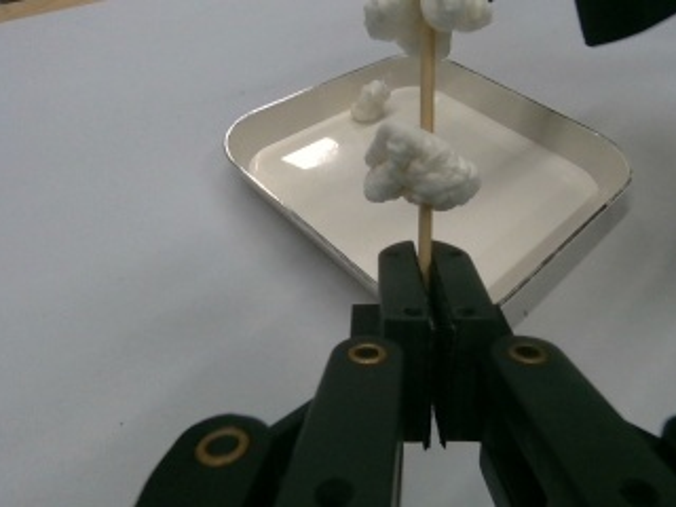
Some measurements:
Q: Taking depth into account, what's the distance between the spot at pixel x=461, y=180 and the spot at pixel x=72, y=79 in inches? No need to be exact.
A: 11 inches
Q: For the spot at pixel x=594, y=284 and the spot at pixel x=241, y=208, whose distance to the camera is larger?
A: the spot at pixel x=241, y=208
Q: How far is the spot at pixel x=275, y=224 from me, looking through this camera in inches? No need to be exact.
A: 8 inches
Q: What's the straight distance from the spot at pixel x=241, y=208 over to the spot at pixel x=581, y=486 in inches? No need to be exact.
A: 7 inches
Q: How far back from the lens is the spot at pixel x=461, y=180 in inches? No need to be exact.
A: 4 inches
Q: Compute the norm of the vector from the spot at pixel x=91, y=451 to the spot at pixel x=275, y=224. Give it in inches. No need to be exact.
A: 4 inches
Q: What's the range from the camera to the spot at pixel x=91, y=451 in inches? No need to be exact.
A: 5 inches
